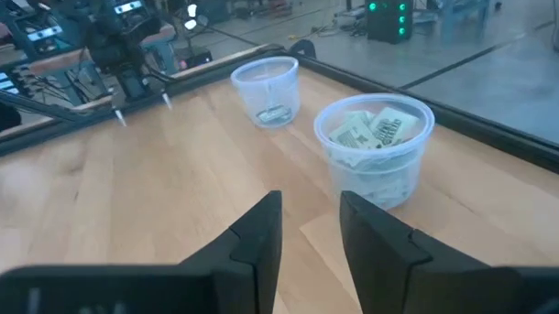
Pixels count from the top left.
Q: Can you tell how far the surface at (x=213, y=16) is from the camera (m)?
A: 4.60 m
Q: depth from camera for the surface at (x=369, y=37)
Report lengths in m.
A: 3.44 m
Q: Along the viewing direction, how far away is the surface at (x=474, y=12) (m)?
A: 3.00 m
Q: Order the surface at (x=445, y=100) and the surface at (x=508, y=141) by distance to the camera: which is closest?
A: The surface at (x=508, y=141)
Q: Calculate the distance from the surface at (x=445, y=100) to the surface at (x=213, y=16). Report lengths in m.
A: 3.81 m
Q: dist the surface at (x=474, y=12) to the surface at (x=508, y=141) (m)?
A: 3.53 m
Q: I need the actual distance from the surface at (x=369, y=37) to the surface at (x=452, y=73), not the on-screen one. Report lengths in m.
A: 1.36 m
